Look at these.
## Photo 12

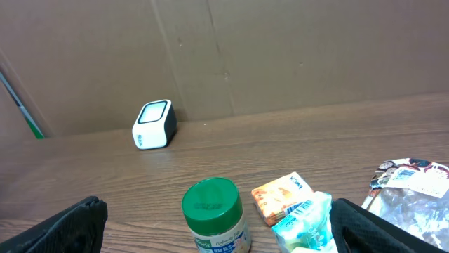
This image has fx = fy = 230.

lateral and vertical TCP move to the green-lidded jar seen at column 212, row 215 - left: 1.0 cm / down: 10.7 cm
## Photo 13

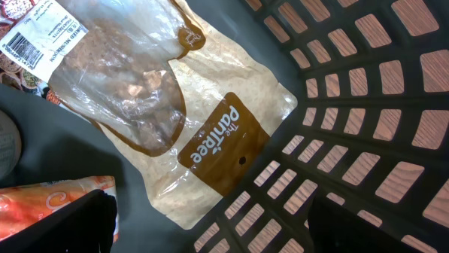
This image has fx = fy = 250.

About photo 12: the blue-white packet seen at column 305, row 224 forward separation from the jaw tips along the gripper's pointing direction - 10.1 cm
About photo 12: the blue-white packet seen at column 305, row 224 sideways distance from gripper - right: 8.5 cm
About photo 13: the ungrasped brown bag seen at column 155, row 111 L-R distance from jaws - left: 3.8 cm
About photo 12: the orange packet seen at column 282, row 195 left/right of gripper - right
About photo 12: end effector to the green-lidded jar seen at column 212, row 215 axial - 9.9 cm
